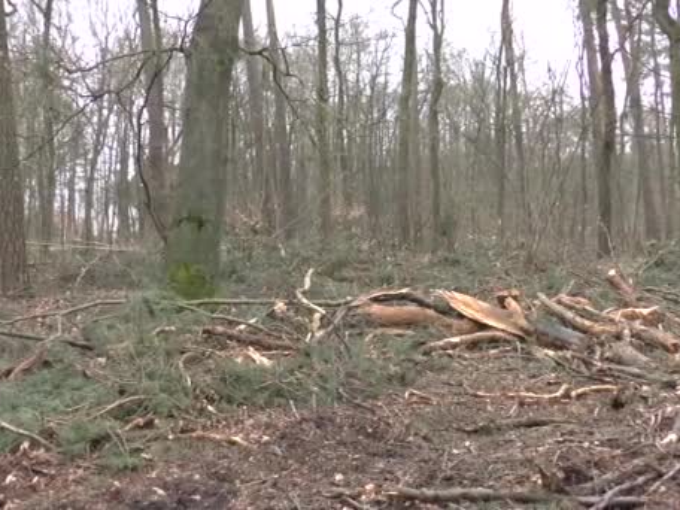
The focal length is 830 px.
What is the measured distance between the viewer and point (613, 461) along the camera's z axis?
4.51 meters

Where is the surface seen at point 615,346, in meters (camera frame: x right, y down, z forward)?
(2.32, 0.77, 6.91)

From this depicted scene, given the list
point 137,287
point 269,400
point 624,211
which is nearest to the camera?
point 269,400

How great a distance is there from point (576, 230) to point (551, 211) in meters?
7.65

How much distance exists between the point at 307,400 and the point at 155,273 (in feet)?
16.7

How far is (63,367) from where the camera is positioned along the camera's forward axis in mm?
6295

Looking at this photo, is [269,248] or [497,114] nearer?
[269,248]

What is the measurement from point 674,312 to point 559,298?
3.98 ft

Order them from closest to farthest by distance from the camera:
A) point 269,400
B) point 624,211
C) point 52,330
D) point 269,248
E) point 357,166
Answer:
point 269,400
point 52,330
point 269,248
point 357,166
point 624,211

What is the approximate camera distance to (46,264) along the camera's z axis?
1222 centimetres

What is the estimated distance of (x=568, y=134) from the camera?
2205 centimetres

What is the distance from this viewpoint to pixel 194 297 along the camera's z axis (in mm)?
8309

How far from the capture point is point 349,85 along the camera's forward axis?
85.6 feet

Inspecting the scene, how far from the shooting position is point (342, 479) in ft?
15.2

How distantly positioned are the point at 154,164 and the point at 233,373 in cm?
969

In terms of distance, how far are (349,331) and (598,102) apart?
32.2 ft

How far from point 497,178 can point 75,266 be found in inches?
536

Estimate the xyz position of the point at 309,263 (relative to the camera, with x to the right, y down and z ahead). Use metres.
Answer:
(-0.47, 0.13, 12.79)

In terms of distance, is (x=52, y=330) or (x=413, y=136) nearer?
(x=52, y=330)

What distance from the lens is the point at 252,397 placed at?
5.87 meters

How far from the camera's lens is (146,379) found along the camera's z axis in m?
5.78

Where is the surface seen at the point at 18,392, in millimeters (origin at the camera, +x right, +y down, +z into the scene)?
(-2192, 942, 5805)

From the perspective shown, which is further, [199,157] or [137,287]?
[137,287]
